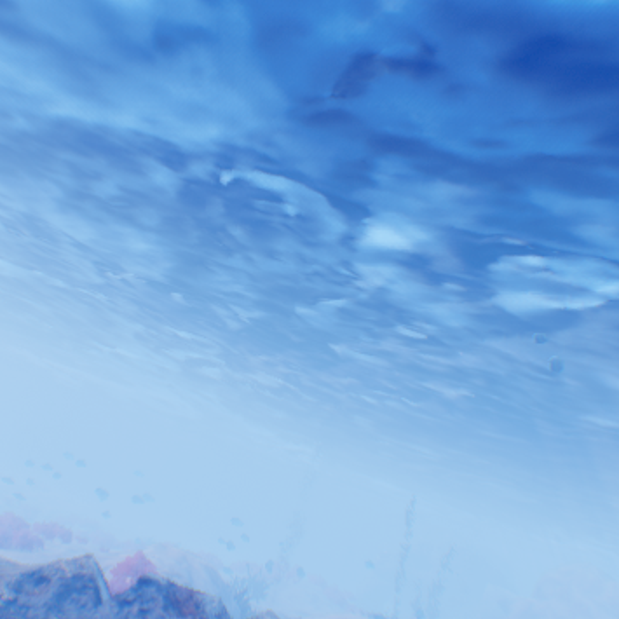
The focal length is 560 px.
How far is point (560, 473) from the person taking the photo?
32527 millimetres

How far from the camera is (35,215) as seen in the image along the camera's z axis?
20.1 meters

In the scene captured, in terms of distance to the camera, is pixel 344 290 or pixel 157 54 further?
pixel 344 290

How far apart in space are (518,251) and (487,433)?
18137 millimetres

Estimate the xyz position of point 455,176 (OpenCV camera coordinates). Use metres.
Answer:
(2.82, -2.67, 11.40)

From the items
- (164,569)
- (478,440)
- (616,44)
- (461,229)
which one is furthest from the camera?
(478,440)

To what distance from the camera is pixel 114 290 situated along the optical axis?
2630cm

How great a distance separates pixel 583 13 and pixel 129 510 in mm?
76651

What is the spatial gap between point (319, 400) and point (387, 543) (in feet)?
99.5

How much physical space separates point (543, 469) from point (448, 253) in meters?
23.2

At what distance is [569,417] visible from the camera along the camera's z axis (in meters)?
23.3

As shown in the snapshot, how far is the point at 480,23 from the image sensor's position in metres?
8.07

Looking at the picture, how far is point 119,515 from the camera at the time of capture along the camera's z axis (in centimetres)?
6095

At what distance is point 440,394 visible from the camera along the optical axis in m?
25.8

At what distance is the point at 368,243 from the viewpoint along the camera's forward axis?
14.9 metres

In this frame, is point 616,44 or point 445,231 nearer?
point 616,44

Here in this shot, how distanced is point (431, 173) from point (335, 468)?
2286 inches

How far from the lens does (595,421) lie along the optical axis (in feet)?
74.6

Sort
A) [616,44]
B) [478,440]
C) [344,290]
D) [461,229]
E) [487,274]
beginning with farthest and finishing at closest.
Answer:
[478,440], [344,290], [487,274], [461,229], [616,44]

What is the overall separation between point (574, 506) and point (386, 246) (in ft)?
108

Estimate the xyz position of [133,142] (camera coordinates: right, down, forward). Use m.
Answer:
(-4.47, -4.24, 13.37)

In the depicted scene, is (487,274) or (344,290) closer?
(487,274)

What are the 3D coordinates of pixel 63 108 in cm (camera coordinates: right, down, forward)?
(-609, -497, 1282)
